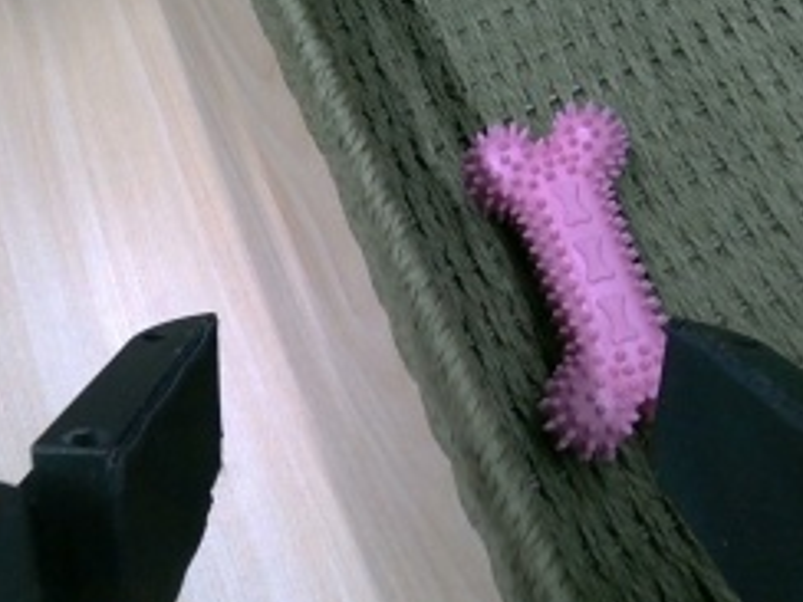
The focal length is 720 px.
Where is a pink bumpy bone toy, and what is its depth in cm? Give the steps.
Location: (541, 185)
Edges: (542, 144), (617, 444)
Apparent size = sqrt((617 - 542)^2 + (444 - 144)^2) = 309 px
Real size: about 10.1 cm
Depth = focal length * real size / apparent size = 720 * 10.1 / 309 = 23.5 cm
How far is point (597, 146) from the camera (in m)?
0.239
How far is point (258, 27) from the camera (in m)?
0.312
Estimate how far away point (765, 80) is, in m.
0.267
